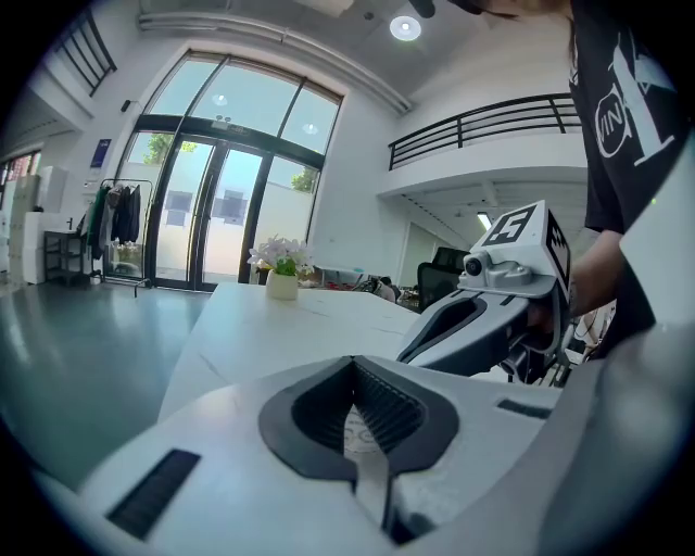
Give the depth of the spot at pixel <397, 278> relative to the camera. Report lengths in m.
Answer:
Approximately 4.074 m
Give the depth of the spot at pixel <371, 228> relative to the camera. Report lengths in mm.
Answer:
Approximately 3350 mm
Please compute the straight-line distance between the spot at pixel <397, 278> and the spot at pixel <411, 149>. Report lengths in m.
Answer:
Approximately 2.954 m
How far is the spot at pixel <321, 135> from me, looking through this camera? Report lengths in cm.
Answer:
Approximately 261.4 cm
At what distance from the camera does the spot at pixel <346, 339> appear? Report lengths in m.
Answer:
Approximately 0.336 m
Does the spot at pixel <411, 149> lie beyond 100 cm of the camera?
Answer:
Yes
